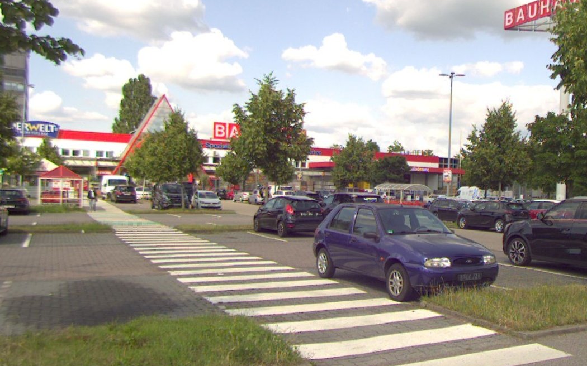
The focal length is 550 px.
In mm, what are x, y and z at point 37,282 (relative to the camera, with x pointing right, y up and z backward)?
(-3943, -1496, -9197)

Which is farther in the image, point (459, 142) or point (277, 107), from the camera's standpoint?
point (459, 142)

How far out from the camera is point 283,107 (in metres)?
23.5

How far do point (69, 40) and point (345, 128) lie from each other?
134ft

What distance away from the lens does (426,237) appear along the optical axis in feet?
26.0

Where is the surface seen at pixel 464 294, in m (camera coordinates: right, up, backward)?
(2.26, -1.43, -7.02)

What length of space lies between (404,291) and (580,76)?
151 inches

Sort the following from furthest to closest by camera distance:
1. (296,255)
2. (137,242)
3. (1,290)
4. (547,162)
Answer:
(547,162) > (137,242) > (296,255) > (1,290)

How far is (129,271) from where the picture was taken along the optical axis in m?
10.1

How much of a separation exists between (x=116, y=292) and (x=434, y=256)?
4.57 m

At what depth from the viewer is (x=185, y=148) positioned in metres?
38.9

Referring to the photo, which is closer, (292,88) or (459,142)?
(292,88)

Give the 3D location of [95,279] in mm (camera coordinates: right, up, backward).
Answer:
(-3113, -1499, -9295)

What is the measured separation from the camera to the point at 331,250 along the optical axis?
9.57 meters

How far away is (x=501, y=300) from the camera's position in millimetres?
6741

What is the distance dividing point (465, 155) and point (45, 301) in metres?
25.3

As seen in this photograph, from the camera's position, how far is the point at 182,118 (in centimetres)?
3973

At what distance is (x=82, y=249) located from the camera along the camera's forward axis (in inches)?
543

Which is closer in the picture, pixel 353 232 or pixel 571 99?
pixel 571 99

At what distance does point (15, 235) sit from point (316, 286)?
462 inches

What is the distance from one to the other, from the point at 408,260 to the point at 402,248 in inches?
10.1

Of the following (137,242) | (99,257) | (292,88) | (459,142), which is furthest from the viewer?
(459,142)

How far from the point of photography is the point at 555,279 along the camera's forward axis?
941cm
